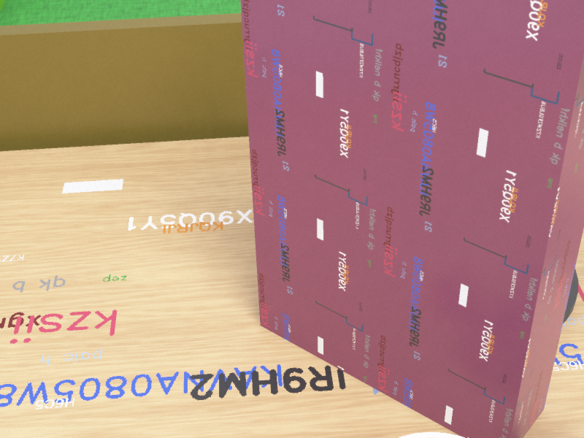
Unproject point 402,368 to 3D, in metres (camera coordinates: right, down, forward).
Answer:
(0.071, 0.096, 0.574)

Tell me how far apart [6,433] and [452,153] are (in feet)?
1.12

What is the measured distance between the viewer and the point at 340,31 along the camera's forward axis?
18.43 inches

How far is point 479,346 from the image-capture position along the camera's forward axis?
518 mm

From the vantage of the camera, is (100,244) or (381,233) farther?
(100,244)

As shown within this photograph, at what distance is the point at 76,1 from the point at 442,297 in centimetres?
258.2

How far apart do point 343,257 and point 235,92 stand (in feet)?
1.13

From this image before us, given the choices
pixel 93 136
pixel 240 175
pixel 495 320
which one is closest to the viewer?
pixel 495 320

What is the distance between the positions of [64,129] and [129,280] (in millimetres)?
233

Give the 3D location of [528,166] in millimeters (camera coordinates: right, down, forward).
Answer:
(115, -26, 434)

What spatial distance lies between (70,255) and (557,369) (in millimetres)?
386

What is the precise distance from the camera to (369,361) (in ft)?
1.94

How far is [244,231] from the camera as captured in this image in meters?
0.75

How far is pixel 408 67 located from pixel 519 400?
0.21 metres

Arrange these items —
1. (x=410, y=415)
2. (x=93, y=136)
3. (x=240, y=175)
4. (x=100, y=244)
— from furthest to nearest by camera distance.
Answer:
(x=93, y=136)
(x=240, y=175)
(x=100, y=244)
(x=410, y=415)

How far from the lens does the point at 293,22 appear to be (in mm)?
486

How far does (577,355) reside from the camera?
0.62m

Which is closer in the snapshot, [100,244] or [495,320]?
[495,320]

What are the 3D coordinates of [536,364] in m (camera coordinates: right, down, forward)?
(0.144, 0.086, 0.526)

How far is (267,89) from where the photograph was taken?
0.53 metres

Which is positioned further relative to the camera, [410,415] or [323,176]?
[410,415]

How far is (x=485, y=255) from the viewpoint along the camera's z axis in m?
0.48

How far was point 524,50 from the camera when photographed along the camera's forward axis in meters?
0.41
